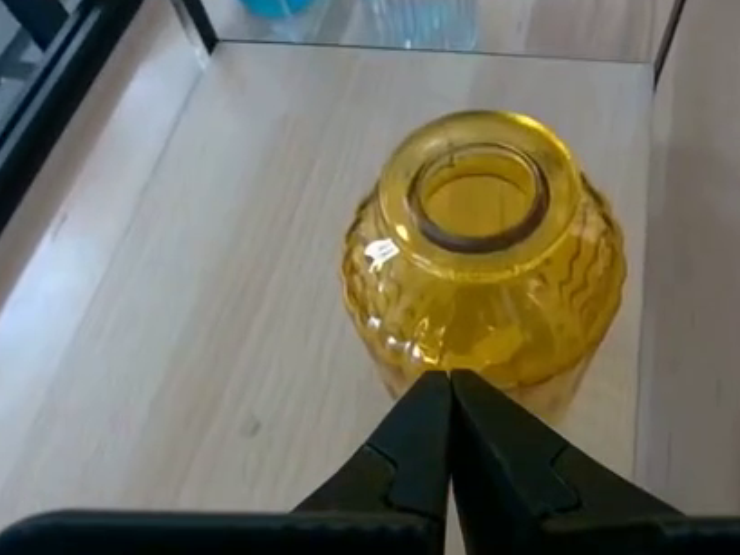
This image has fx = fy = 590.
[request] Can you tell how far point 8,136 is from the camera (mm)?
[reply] Around 325 millimeters.
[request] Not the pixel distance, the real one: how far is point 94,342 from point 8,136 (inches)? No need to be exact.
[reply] Approximately 7 inches.
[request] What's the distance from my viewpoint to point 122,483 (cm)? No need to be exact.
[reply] Estimated at 19 centimeters.
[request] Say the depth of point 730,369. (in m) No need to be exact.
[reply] About 0.22 meters.
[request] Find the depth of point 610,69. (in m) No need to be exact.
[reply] Depth: 0.23 meters.
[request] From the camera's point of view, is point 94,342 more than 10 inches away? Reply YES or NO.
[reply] NO
